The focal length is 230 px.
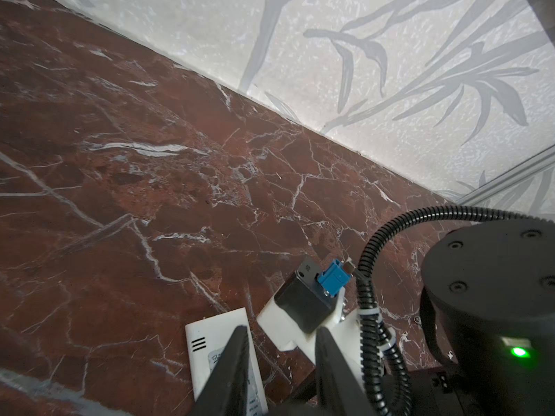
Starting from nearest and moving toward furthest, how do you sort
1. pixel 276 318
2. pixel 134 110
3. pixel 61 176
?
pixel 276 318 < pixel 61 176 < pixel 134 110

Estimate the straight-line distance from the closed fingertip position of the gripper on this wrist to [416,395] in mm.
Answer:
103

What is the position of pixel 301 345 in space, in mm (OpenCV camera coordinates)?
(15, 78, 142)

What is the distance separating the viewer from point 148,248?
0.752ft

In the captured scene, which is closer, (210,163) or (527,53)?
(210,163)

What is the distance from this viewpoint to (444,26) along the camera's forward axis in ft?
1.312

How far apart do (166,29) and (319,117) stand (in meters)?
0.320

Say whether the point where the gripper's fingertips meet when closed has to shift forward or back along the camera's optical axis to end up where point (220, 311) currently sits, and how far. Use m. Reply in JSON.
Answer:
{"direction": "forward", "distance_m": 0.138}

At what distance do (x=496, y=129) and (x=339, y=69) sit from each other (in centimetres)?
46.3

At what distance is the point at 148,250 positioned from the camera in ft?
0.748

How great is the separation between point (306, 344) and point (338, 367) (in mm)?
81

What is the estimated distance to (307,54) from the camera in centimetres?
42.7

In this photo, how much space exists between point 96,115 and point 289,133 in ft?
0.958

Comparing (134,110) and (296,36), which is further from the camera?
(296,36)

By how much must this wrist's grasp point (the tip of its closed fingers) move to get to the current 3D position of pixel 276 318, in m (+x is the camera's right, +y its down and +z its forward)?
(-0.002, 0.013, 0.049)

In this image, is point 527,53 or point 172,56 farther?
point 527,53

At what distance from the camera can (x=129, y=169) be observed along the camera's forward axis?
258 millimetres

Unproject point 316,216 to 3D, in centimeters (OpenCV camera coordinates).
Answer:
(6.3, 1.3, 37.2)

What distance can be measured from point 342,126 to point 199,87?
0.325 m

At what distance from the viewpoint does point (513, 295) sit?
81 mm

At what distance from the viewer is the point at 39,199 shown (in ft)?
0.675

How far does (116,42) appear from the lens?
1.124ft

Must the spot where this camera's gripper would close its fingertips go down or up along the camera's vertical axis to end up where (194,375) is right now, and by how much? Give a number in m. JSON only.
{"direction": "down", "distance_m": 0.075}

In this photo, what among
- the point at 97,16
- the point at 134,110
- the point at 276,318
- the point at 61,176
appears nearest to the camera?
the point at 276,318

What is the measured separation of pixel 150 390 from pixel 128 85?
1.074 feet

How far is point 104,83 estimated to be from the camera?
0.298m

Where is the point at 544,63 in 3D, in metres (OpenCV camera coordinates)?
(0.544, -0.276, 0.454)
